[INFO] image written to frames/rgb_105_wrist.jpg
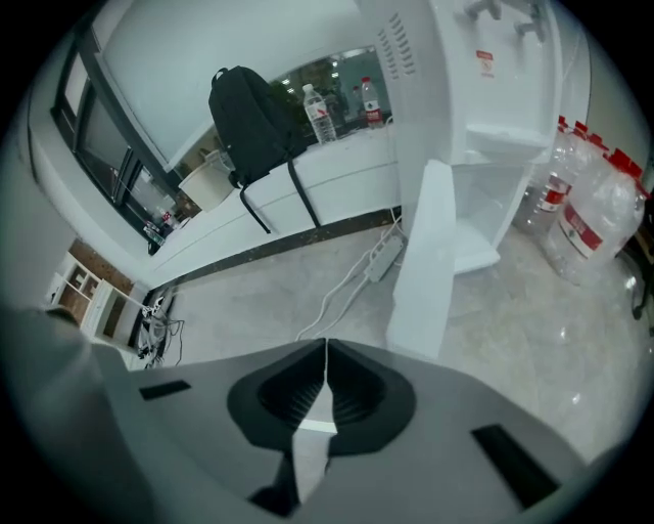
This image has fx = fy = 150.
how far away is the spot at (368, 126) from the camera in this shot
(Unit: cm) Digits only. 55.5
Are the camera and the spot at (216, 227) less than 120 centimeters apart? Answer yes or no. yes
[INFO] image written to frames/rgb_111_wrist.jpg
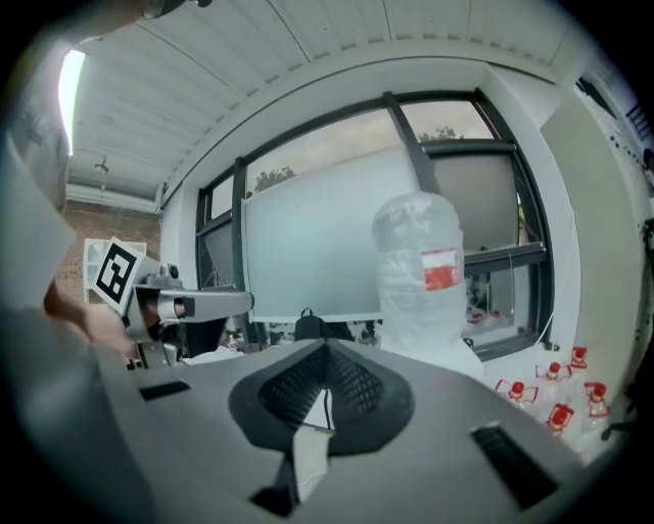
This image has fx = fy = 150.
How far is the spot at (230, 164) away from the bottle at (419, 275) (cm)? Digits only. 229.3
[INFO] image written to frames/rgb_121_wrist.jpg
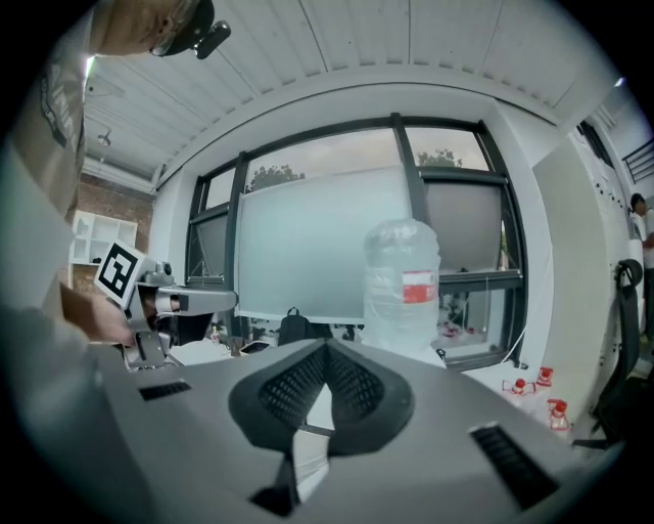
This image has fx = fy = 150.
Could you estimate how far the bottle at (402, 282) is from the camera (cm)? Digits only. 42.8
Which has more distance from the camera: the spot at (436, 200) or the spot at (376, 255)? spot at (436, 200)
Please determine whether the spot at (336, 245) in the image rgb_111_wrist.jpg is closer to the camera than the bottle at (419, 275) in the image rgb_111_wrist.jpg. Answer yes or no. no
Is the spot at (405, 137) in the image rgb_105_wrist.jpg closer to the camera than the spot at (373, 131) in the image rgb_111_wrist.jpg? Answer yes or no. yes
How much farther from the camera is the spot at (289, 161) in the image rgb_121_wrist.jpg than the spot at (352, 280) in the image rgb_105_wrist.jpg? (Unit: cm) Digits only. 79.8
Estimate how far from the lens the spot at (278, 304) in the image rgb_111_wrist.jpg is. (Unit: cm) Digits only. 132.3
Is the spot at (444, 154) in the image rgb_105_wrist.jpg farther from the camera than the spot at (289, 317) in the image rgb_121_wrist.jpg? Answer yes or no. no
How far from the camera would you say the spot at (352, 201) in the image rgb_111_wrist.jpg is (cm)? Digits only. 108.1
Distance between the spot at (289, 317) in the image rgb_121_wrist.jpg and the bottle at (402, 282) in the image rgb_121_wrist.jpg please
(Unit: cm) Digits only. 87.6
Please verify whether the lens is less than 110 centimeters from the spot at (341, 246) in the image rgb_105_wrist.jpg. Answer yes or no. yes
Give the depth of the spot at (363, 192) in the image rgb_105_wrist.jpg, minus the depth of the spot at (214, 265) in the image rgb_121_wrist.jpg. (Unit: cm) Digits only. -96.9
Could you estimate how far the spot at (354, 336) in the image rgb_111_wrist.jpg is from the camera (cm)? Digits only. 115.6
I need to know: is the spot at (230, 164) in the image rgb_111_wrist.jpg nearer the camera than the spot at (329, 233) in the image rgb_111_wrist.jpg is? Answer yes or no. no
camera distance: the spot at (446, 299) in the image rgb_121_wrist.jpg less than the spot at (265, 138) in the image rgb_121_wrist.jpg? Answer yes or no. yes
